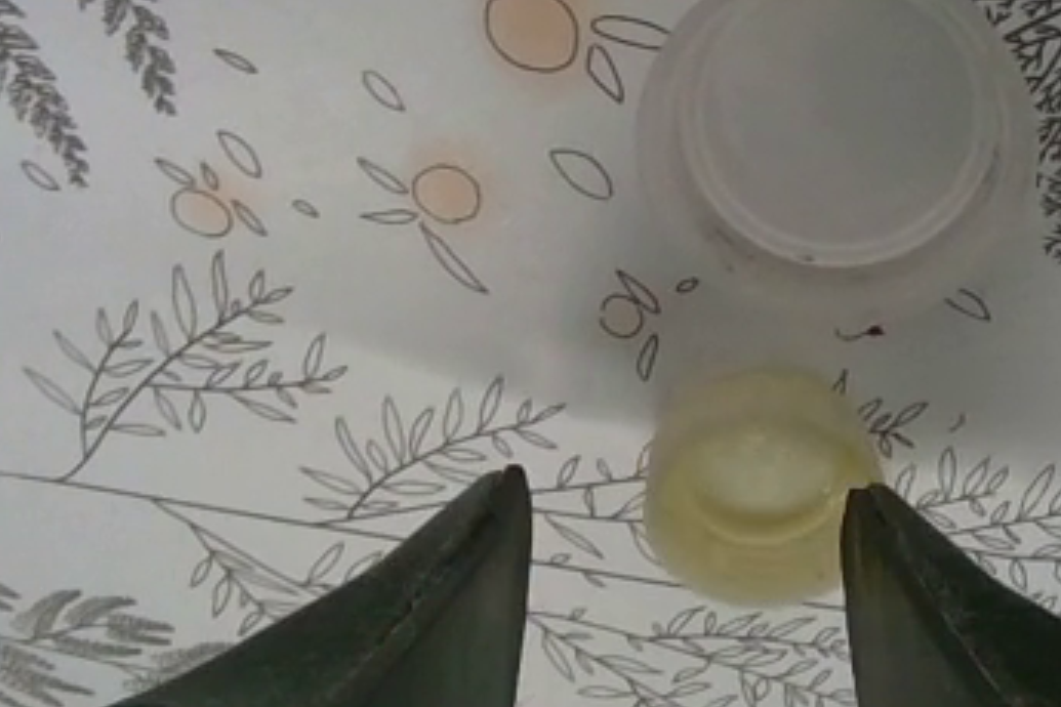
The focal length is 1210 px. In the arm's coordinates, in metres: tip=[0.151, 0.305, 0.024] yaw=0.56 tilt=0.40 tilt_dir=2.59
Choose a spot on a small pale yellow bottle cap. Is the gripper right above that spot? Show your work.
Small pale yellow bottle cap: at (758, 453)
Where the gripper would land: (699, 456)
Gap right in the image ≈ 0.008 m
Gap up in the image ≈ 0.001 m
Image right, in the arm's axes = (cos(yaw), sin(yaw)) = (cos(0.56), sin(0.56)) = (0.847, 0.531)
Image up, in the arm's axes = (-sin(yaw), cos(yaw)) = (-0.531, 0.847)
Move = gap right × image right + gap up × image up = 0.008 × (0.847, 0.531) + 0.001 × (-0.531, 0.847) = (0.006, 0.005) m
Goal = tip + move = (0.151, 0.305) + (0.006, 0.005) = (0.157, 0.310) m
Distance to move = √(0.006² + 0.005²) = 0.008 m
Lined up (within 0.02 m)? 0.008 < 0.02, so yes
